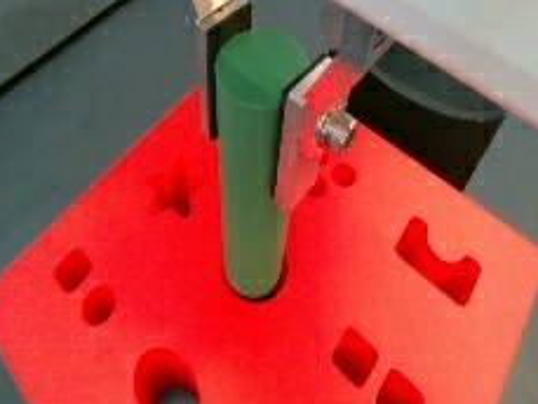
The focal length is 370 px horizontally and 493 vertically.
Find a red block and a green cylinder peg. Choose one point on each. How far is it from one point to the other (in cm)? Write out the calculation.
Red block: pixel (370, 384), depth: about 17.5 cm
Green cylinder peg: pixel (252, 71), depth: about 12.4 cm
Difference across the image: about 11.3 cm
Depth difference = 17.5 - 12.4 = 5.1 cm
Distance = sqrt(difference across the image^2 + depth difference^2) = sqrt(11.3^2 + 5.1^2) = 12.4 cm
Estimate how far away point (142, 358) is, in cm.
18.7
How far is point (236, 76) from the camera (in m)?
0.123
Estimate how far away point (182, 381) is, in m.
0.211
